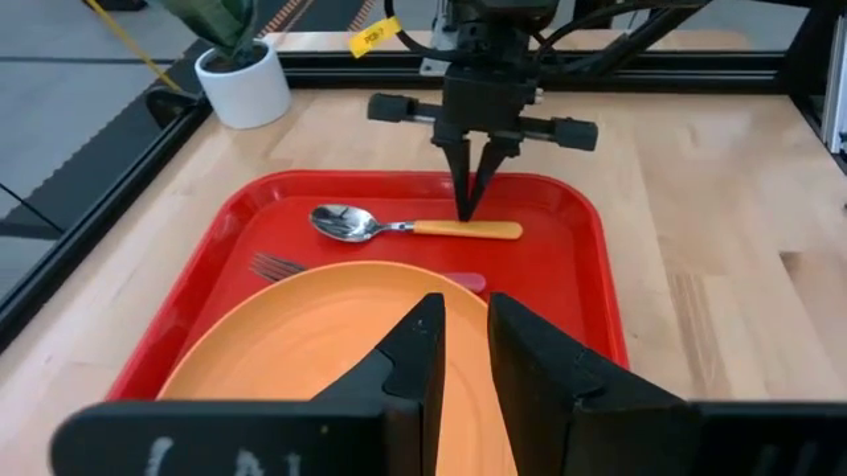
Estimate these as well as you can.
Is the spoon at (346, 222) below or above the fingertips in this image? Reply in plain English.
The spoon at (346, 222) appears above the fingertips in the image.
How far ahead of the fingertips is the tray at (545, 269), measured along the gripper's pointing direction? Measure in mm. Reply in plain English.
Measured along the approach axis, the fingertips are short of the tray at (545, 269) by 236mm.
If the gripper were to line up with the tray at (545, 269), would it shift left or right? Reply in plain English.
For alignment with the tray at (545, 269), the direction of travel is right.
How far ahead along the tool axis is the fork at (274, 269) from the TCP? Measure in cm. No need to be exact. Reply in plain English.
Moving straight along its axis, the tool tip reaches the level of the fork at (274, 269) after 26cm.
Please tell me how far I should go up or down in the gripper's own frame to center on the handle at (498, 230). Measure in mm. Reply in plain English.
The up/down offset of the handle at (498, 230) from the tool axis, in the end effector's frame, is 65mm down.
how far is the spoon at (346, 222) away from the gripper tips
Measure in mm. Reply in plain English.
From the end effector fingertips to the spoon at (346, 222) it is 310mm.
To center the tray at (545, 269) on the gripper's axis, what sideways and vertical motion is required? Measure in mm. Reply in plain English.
In gripper coordinates, pointing the fingers straight at the tray at (545, 269) calls for a shift of 89mm right and 89mm down.
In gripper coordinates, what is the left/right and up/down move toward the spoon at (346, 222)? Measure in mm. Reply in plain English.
The alignment correction needed for the spoon at (346, 222) in the gripper's own frame is 88mm left and 65mm down.
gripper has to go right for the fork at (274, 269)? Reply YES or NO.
NO
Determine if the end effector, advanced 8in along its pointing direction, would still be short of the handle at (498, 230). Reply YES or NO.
YES
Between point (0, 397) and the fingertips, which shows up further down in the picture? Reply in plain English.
Point (0, 397) is further down in the picture.
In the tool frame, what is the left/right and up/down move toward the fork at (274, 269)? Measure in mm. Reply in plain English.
The sideways and vertical offset from the gripper's axis to the fork at (274, 269) is 148mm left and 98mm down.
